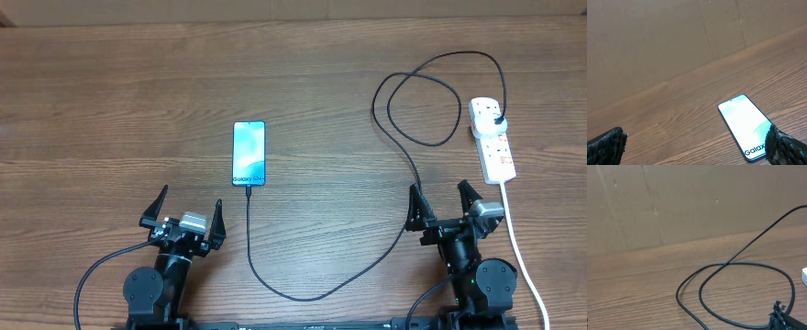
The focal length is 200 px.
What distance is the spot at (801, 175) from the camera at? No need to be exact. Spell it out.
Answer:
Fifty-six centimetres
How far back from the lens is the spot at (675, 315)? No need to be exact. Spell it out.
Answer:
Thirty-six centimetres
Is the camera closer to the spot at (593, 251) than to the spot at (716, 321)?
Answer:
No
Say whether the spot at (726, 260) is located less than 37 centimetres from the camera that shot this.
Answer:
No
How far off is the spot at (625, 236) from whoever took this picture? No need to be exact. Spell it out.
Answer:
Sixty-five centimetres
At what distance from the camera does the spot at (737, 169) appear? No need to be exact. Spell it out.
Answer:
Fifty-five centimetres
